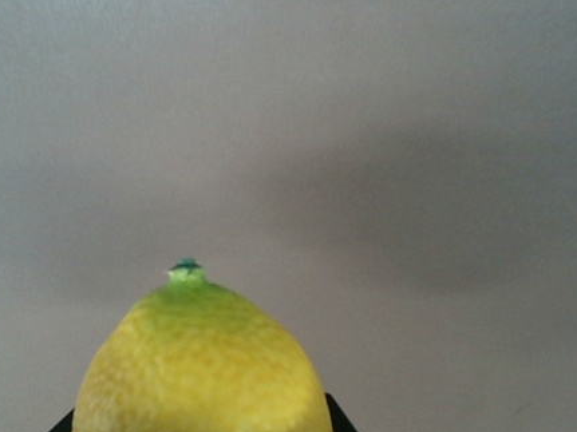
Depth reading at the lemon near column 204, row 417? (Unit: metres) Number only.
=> 0.099
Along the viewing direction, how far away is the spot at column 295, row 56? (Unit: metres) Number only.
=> 0.227
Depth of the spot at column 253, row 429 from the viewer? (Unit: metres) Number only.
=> 0.101
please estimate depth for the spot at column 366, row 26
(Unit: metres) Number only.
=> 0.221
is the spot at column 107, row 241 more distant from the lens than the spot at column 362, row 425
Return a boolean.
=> false
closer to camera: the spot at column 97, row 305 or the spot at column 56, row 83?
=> spot at column 56, row 83
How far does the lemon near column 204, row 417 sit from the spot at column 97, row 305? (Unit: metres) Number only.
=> 0.216
